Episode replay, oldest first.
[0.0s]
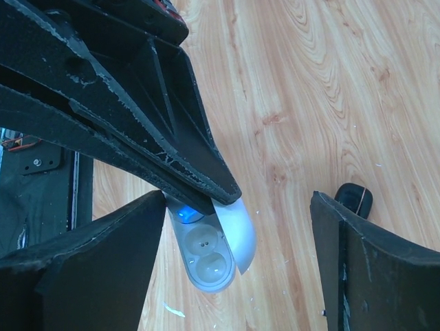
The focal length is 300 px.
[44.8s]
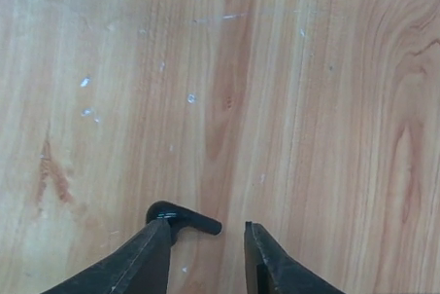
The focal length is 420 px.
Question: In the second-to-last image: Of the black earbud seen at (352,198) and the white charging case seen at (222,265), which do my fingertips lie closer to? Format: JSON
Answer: {"value": "white charging case"}

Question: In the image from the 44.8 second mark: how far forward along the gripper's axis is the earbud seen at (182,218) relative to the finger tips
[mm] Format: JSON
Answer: {"value_mm": 15}

